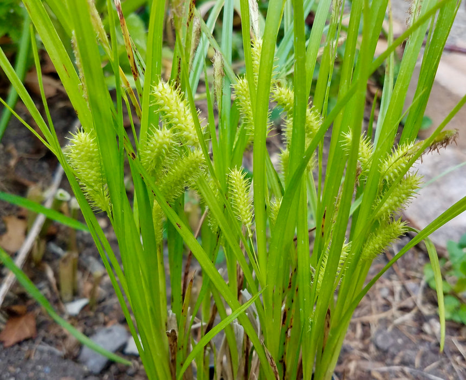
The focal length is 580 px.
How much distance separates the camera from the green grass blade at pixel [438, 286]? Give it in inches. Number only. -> 7.3
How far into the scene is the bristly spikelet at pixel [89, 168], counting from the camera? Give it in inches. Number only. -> 6.7
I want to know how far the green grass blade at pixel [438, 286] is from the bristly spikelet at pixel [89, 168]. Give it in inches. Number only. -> 4.5
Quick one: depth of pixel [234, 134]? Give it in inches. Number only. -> 8.3
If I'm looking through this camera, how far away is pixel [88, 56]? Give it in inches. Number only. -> 6.0
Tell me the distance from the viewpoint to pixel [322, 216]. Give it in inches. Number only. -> 7.7
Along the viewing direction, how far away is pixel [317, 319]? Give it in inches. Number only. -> 7.6
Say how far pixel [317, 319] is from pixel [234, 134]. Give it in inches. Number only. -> 2.8
